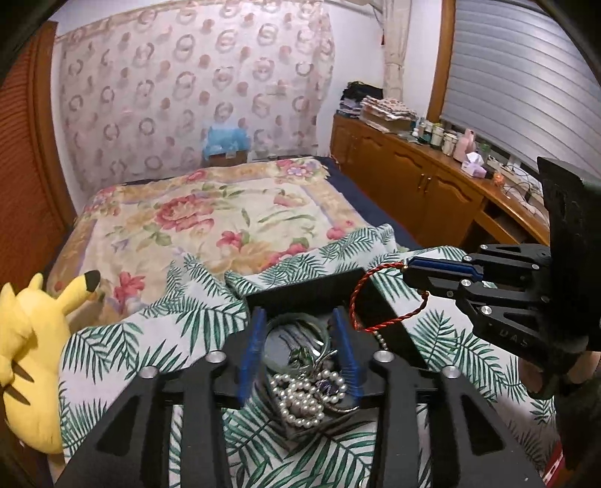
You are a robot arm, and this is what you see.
<question>Give the depth of the surface at (388, 65) relative to the camera. Tell me briefly.</question>
<answer>Roughly 1.343 m.</answer>
<question>From this vantage point, how far off is the surface at (463, 342)? Answer in a sentence.</question>
<answer>It's 0.236 m away.</answer>
<question>Which would the camera see as farther away: the surface at (485, 169) or the surface at (259, 299)? Answer in a sentence.</question>
<answer>That would be the surface at (485, 169).</answer>
<question>Tell me the distance from the viewpoint to the surface at (405, 125). Answer in a sentence.</question>
<answer>It's 1.377 m away.</answer>
<question>Is the surface at (188, 317) nearer than 0.5 m to the camera or not?</question>
<answer>Yes.</answer>
<question>How much distance separates the camera from the surface at (453, 85)? Tell me briefly.</question>
<answer>About 1.098 m from the camera.</answer>
